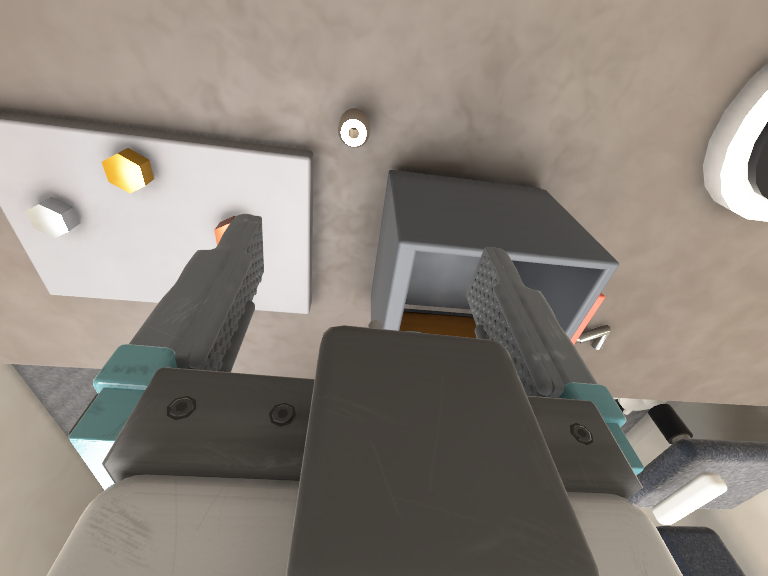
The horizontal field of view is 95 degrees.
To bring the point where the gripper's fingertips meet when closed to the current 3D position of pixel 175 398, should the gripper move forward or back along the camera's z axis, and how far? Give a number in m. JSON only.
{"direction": "back", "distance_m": 0.093}

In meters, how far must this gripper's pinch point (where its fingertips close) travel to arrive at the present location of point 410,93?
0.252

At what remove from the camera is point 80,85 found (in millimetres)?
325

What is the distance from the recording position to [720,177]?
0.375 m

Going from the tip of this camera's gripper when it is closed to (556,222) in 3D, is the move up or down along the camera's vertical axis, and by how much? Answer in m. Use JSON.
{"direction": "up", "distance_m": 0.046}

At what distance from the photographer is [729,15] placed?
310mm

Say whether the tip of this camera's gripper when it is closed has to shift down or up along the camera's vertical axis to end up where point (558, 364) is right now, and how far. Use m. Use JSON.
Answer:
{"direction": "down", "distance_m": 0.035}

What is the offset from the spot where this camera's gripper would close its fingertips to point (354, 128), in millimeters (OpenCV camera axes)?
(-25, -147, 197)

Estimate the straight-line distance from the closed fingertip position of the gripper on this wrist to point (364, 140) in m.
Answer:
0.214

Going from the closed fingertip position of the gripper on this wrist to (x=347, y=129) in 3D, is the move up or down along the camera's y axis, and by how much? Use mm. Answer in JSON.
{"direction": "up", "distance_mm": 133}

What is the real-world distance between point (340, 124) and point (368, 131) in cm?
2.6

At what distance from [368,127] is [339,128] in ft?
0.088

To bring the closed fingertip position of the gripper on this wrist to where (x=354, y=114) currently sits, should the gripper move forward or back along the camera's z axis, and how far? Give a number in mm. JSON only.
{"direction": "forward", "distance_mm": 164}

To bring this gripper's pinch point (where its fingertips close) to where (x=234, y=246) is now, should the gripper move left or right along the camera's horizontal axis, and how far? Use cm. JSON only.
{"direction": "left", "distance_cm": 4.7}

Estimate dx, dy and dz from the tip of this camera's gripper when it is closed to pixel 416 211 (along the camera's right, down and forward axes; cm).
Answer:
(3.2, -5.1, 14.0)

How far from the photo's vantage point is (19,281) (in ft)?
1.494

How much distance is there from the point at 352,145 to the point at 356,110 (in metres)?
0.034

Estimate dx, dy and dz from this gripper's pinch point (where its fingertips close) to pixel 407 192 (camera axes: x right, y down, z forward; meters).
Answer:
(0.027, -0.076, 0.170)

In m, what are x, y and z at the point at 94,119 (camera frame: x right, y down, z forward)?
(-0.281, -0.164, 0.343)

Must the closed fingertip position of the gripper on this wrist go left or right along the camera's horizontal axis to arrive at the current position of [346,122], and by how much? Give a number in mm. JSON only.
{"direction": "left", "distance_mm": 29}
